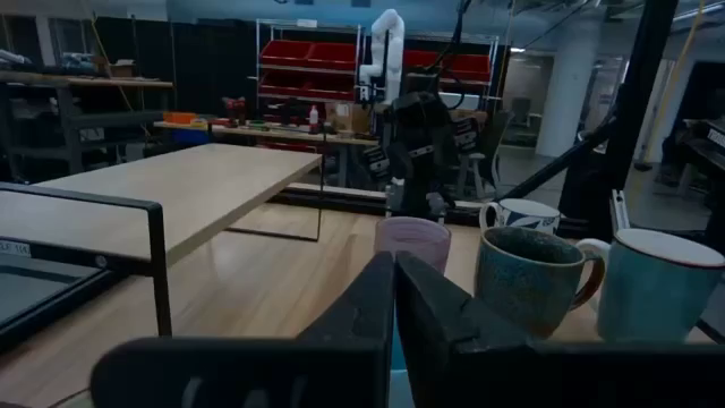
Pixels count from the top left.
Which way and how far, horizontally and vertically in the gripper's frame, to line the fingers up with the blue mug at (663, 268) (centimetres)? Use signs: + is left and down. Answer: (-28.5, 12.3)
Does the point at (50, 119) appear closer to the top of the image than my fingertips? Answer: yes
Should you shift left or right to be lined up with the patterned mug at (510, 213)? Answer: right
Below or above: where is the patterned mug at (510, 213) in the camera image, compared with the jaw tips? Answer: above
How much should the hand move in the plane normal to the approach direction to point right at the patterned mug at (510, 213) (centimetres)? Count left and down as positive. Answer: (-17.6, 11.3)
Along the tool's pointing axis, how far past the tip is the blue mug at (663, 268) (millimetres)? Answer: 222
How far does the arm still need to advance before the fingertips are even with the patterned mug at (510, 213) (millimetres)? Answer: 345
